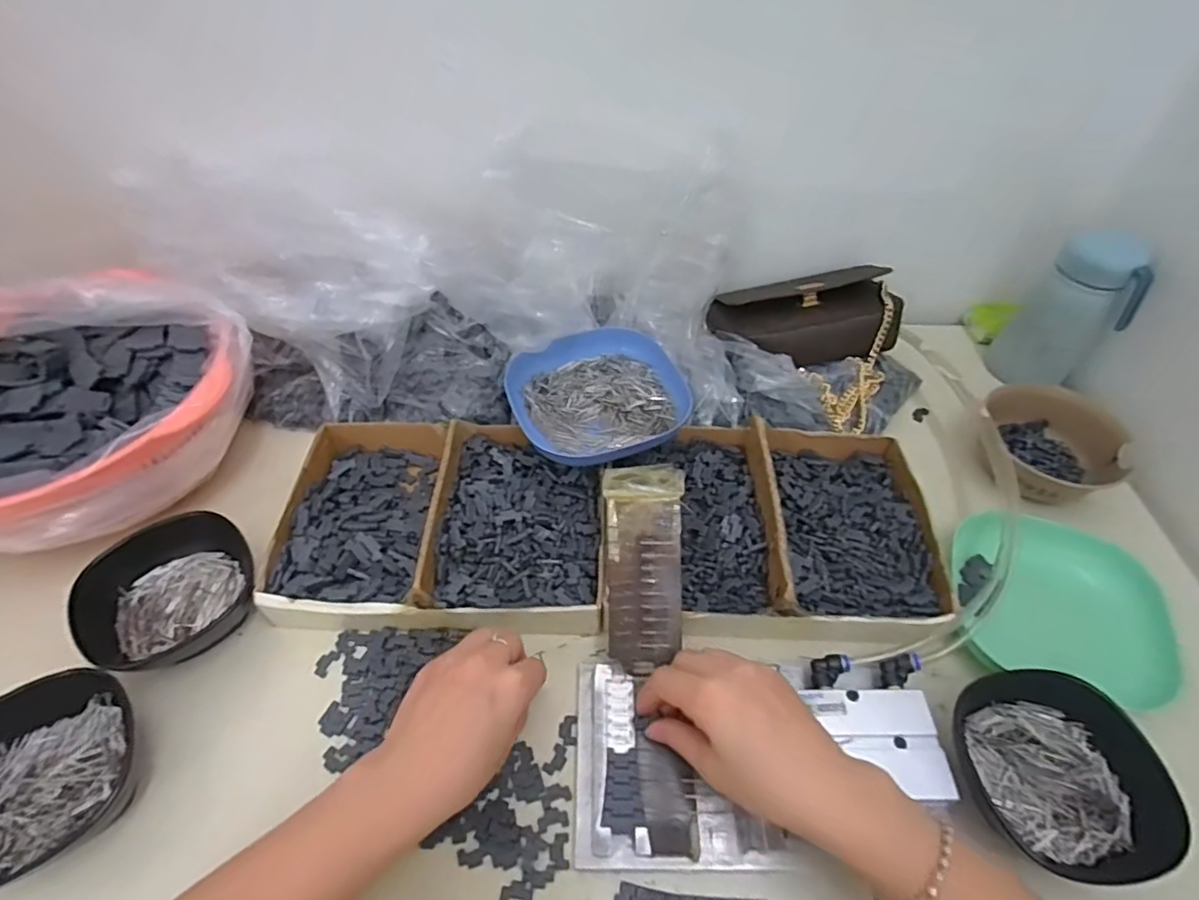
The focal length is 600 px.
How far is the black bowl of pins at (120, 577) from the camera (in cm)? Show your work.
Edge pixels: (69, 593), (253, 593)
Real span ≈ 13.2 cm
Span in the image = 253 − 69 = 184 px
Depth = focal length × real span / span in the image = 600 × 13.2 / 184 = 43.0 cm
